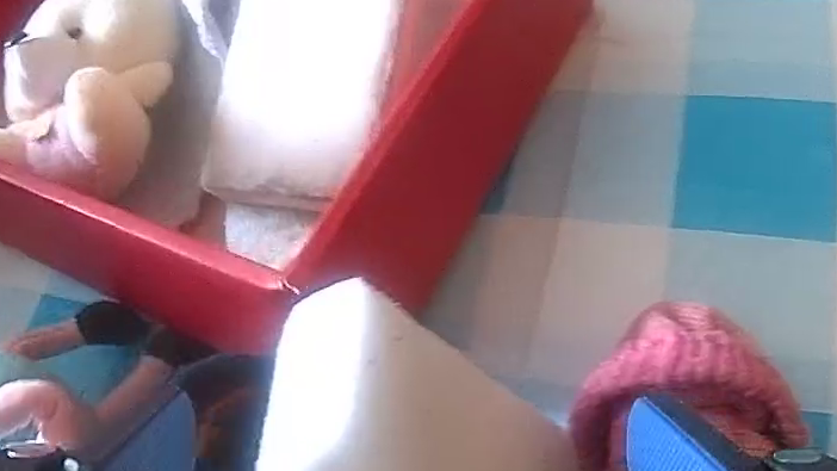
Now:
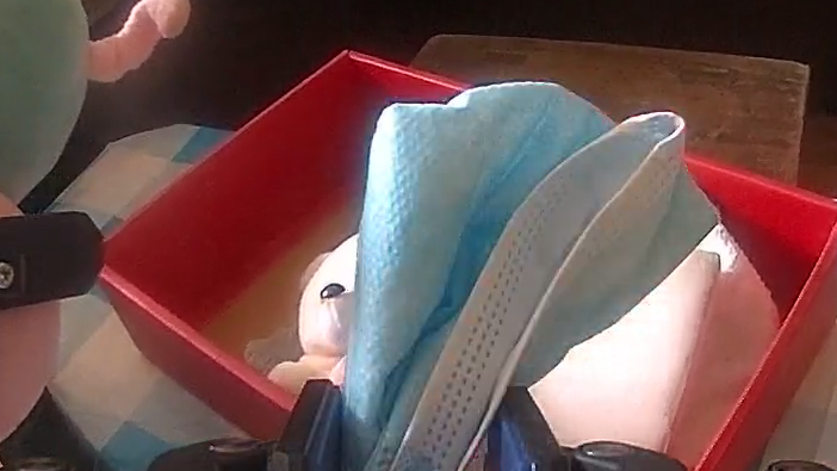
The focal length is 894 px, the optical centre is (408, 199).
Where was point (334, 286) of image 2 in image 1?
[24, 44]
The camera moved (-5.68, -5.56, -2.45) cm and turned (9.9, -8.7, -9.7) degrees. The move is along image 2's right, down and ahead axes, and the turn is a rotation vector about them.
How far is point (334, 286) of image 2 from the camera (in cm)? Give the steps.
Same point in image 1: (24, 44)
Lens distortion: too large to triangulate
Depth ≈ 35.0 cm
